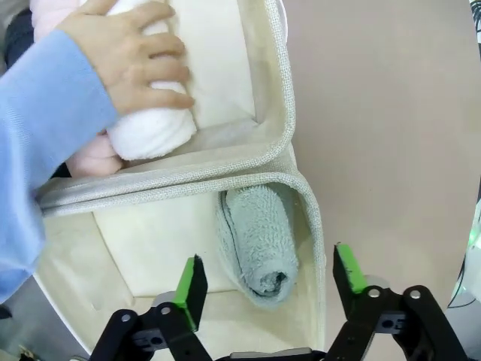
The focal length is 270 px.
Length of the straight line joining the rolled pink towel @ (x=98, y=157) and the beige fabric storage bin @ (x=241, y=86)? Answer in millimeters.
Around 160 mm.
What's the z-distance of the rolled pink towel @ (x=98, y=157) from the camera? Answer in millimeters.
Around 223 mm.
